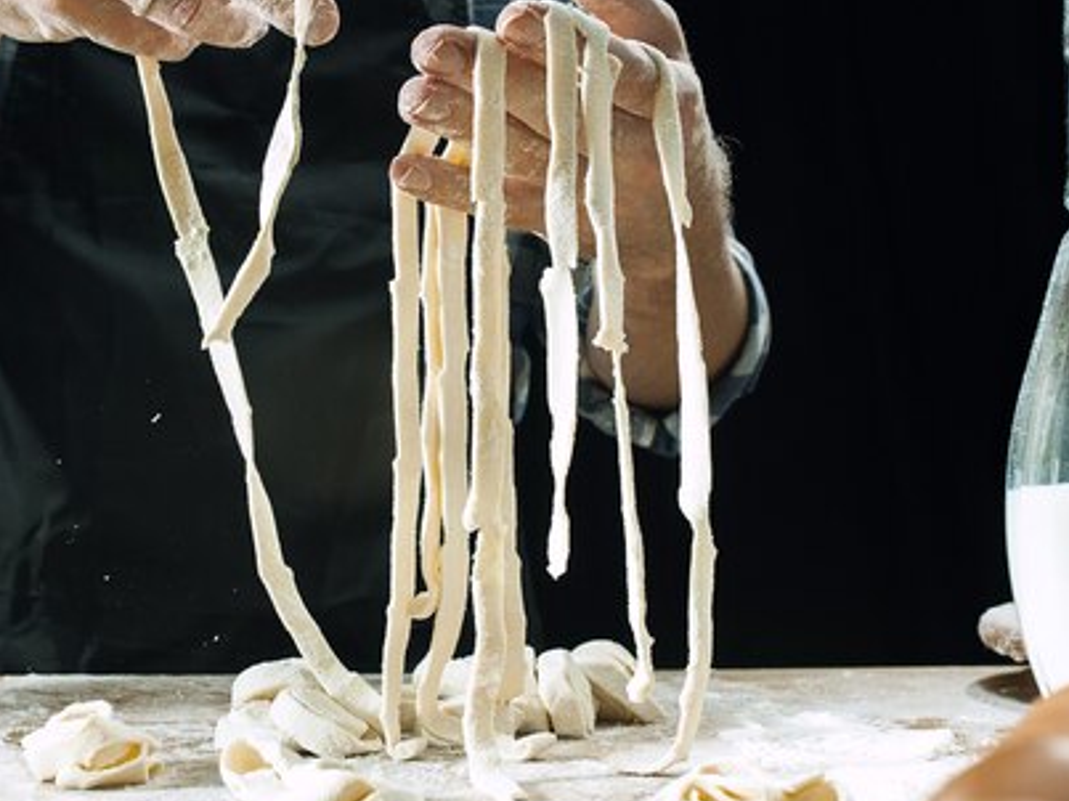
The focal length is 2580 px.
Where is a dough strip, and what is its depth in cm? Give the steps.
Location: (486, 428)
Edge pixels: (492, 35), (492, 794)
Size in the image = 794 - 35 = 759 px
Physical size ≈ 27.7 cm
Depth = focal length × physical size / size in the image = 2580 × 27.7 / 759 = 94.2 cm
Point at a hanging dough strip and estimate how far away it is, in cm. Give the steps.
Location: (242, 404)
Edge pixels: (141, 59), (370, 722)
Size in the image = √((370 - 141)² + (722 - 59)²) = 701 px
Physical size ≈ 26.3 cm
Depth = focal length × physical size / size in the image = 2580 × 26.3 / 701 = 96.8 cm
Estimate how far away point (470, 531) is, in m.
0.962
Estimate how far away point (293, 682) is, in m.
1.008
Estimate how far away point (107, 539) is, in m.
1.277
